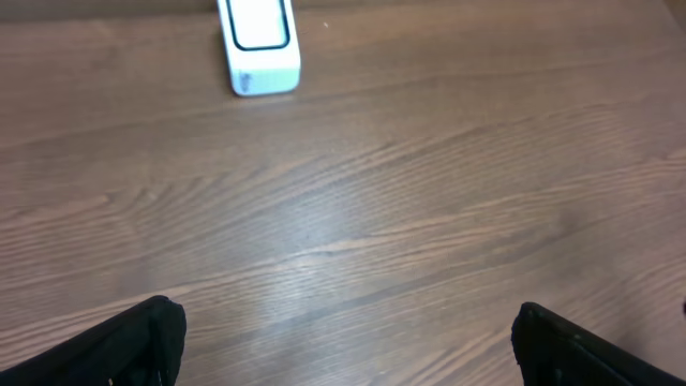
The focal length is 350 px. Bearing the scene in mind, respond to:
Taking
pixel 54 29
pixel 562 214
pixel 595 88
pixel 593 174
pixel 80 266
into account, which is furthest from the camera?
pixel 595 88

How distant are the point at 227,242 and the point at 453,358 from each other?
31.2 cm

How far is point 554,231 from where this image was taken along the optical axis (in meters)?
0.52

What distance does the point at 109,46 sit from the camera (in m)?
0.46

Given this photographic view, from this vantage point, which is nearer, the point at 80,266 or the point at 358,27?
the point at 80,266

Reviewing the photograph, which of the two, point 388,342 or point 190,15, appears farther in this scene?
point 190,15

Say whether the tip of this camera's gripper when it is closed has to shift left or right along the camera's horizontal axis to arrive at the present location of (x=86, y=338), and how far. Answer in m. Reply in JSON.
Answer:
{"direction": "left", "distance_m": 0.050}

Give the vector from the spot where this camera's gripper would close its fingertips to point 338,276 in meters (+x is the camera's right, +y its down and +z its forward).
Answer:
(-0.006, 0.068, 0.336)

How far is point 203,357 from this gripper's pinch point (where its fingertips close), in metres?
0.34

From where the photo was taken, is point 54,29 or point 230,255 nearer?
point 230,255

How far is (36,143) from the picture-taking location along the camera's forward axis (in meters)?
0.40

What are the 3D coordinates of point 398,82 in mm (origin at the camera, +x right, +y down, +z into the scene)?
(85, -176, 547)

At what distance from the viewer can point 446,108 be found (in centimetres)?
55.1

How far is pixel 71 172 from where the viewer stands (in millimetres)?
401

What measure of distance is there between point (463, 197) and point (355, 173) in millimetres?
164

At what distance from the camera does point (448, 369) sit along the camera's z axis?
425 mm

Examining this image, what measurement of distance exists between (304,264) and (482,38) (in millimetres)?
510

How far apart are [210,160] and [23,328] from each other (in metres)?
0.25

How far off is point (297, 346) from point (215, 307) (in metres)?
0.10

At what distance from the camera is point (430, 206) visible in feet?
1.61

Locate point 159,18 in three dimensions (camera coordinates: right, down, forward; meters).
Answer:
(-0.263, -0.249, 0.490)

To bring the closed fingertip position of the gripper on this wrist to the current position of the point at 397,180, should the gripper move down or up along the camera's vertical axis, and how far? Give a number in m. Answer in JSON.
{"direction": "up", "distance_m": 0.053}

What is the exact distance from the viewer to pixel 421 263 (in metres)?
0.46

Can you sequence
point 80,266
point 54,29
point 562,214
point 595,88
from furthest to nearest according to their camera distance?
point 595,88 > point 562,214 > point 54,29 > point 80,266

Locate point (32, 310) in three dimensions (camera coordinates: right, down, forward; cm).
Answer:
(-31.8, 11.9, 35.1)

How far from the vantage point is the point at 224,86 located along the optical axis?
0.48 metres

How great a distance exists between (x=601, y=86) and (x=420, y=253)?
0.51 metres
